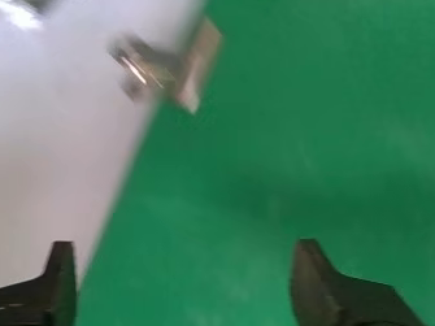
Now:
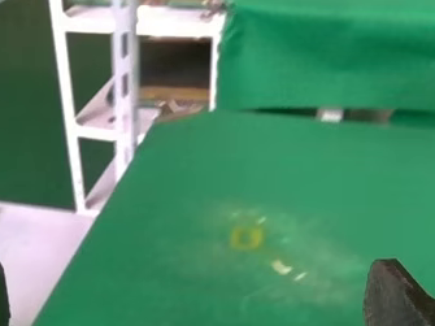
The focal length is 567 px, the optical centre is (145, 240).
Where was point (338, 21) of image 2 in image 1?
out of view
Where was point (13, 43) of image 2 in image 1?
out of view
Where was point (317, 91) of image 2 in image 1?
out of view
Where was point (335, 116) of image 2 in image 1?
out of view
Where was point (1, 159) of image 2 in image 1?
out of view
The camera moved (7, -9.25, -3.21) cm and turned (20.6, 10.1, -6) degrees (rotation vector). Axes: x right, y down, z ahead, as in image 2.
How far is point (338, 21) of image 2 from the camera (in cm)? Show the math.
In image 1: out of view, so can't triangulate
Depth ≈ 115.0 cm
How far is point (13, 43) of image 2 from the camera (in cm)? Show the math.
In image 1: out of view, so can't triangulate
Depth ≈ 294.7 cm
